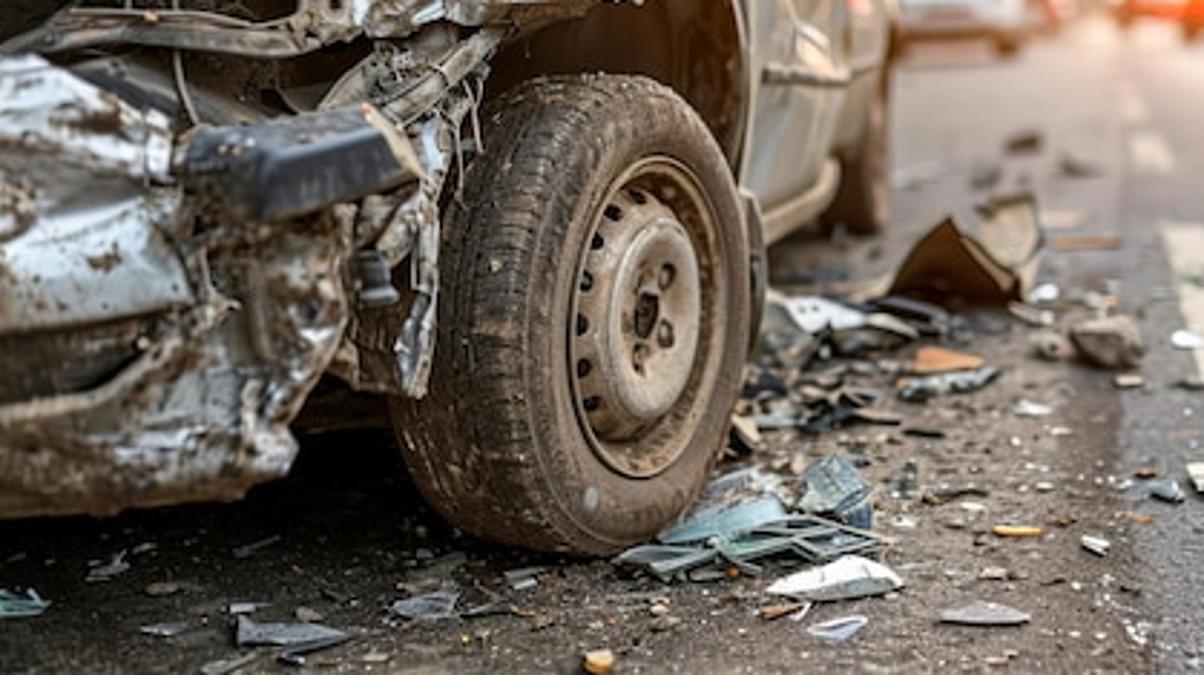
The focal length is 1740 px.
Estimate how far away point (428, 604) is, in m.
2.728
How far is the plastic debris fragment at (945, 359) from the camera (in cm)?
459.4
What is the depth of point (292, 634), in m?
2.613
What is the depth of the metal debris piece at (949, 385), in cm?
432.4
